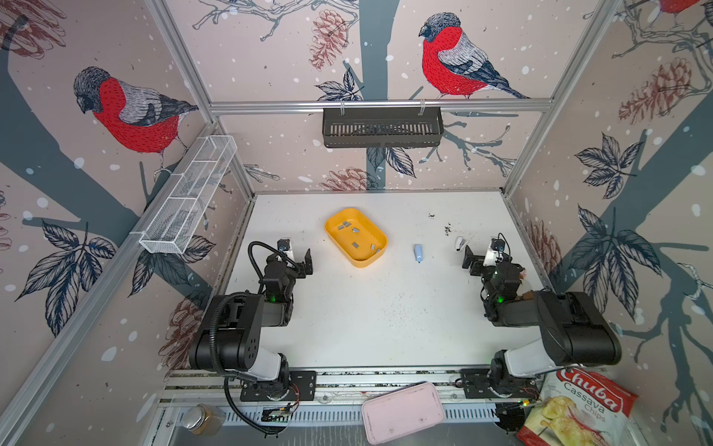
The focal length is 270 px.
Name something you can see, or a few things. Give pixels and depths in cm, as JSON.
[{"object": "black hanging wire basket", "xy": [362, 128], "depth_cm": 107.5}]
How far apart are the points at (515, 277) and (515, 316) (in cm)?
10.6
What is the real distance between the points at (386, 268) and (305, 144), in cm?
59.0
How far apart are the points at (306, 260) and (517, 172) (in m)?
0.953
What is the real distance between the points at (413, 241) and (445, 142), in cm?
41.9
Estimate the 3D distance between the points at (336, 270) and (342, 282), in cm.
7.2
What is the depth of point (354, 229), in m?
1.094
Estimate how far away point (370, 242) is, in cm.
105.7
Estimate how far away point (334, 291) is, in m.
0.928
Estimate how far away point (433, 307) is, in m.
0.900
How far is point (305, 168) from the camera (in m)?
1.188
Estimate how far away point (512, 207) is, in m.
1.238
